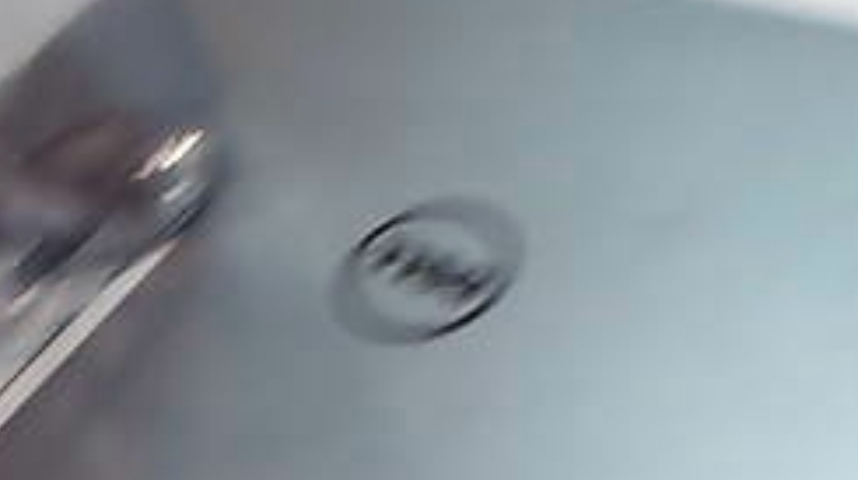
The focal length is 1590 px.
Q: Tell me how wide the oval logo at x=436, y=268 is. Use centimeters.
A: 4.5cm.
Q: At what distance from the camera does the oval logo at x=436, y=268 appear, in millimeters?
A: 364mm.
